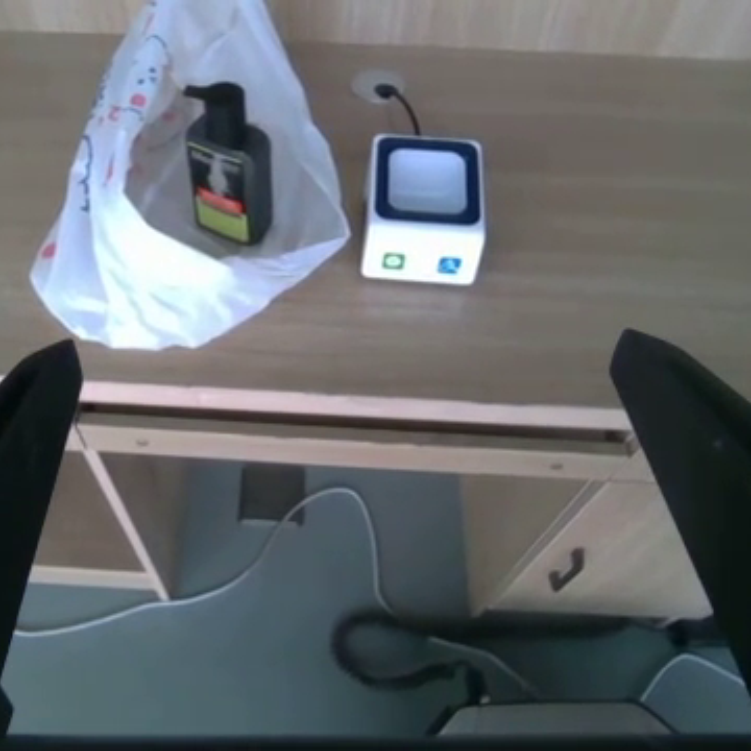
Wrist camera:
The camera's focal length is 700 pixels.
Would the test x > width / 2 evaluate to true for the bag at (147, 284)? no
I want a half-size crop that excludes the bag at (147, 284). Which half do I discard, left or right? left
